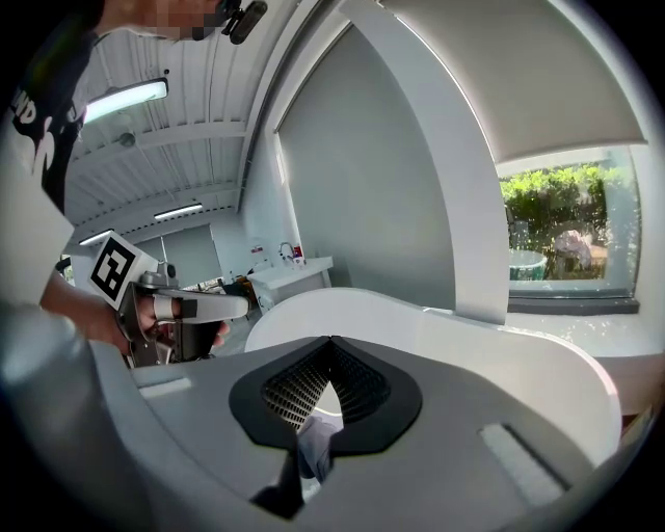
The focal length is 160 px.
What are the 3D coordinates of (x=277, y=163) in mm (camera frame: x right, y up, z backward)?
(-705, 1220, -1722)

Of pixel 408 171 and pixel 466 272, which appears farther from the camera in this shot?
pixel 408 171

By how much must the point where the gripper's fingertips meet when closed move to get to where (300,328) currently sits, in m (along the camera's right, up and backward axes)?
(-0.166, -0.302, -0.659)

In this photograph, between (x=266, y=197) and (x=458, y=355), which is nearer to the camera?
(x=458, y=355)

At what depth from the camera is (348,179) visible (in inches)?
39.77

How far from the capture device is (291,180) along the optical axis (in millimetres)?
1666

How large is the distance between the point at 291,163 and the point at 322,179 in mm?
665

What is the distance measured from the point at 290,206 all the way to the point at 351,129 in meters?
1.169

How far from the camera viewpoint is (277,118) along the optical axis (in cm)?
146.6

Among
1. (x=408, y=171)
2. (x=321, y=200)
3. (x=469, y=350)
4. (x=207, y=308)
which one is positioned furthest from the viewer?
(x=321, y=200)

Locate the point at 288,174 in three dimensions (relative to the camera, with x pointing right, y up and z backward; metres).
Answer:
(-0.545, 1.032, -1.686)

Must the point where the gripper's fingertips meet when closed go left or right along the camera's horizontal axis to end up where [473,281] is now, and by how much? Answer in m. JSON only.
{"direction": "right", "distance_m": 0.521}

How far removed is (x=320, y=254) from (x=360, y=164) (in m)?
0.912

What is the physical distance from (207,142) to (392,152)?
273.0 centimetres

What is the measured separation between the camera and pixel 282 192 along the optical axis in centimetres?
175.3

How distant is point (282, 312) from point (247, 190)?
130.42 inches

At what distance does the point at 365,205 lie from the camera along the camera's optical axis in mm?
969

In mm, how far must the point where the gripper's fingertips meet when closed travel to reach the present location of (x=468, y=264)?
615

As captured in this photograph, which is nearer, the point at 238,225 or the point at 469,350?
the point at 469,350

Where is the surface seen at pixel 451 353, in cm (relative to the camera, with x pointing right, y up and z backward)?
(49.2, -39.1, -50.7)

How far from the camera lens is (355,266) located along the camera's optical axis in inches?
47.00

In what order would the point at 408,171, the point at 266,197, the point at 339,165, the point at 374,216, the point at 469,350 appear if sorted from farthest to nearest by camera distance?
1. the point at 266,197
2. the point at 339,165
3. the point at 374,216
4. the point at 408,171
5. the point at 469,350

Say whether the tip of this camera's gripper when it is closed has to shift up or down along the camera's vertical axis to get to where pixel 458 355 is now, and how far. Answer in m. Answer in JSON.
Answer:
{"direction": "down", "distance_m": 0.338}

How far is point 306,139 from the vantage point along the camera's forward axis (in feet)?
4.100

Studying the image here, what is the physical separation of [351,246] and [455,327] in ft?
2.778

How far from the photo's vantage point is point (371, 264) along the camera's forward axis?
3.481 ft

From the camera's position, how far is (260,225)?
2.728 meters
